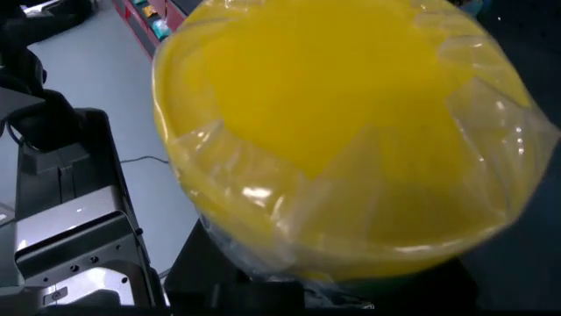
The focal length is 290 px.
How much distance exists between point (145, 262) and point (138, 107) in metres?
1.517

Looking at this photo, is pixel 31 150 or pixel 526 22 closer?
pixel 526 22

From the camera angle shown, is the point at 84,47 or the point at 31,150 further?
the point at 84,47

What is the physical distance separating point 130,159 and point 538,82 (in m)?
1.589

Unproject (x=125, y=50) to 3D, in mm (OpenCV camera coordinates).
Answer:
(-1095, -778, 2058)

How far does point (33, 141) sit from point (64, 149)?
0.129ft

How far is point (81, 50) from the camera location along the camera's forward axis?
7.125 ft

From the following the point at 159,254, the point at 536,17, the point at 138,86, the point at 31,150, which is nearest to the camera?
the point at 536,17

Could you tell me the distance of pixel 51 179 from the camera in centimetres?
43.4

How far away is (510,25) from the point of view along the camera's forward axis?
1.088 feet

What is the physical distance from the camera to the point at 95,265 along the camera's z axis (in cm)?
38.7

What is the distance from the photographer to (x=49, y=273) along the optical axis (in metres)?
0.382

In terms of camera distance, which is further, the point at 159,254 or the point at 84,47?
the point at 84,47

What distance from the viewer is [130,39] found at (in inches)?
83.66

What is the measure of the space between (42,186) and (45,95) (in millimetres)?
134

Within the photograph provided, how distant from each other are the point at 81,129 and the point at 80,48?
221.7 cm

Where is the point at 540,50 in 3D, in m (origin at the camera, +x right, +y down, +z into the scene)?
(0.286, -0.118, 0.312)

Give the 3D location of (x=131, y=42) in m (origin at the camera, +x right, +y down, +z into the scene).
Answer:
(-1.076, -0.849, 2.094)

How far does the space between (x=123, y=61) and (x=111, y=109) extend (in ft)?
1.477

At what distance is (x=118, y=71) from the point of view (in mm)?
1937

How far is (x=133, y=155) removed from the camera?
4.918 feet

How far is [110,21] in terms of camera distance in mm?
2314

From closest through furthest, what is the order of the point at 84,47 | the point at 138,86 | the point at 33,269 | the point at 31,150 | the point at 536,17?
1. the point at 536,17
2. the point at 33,269
3. the point at 31,150
4. the point at 138,86
5. the point at 84,47
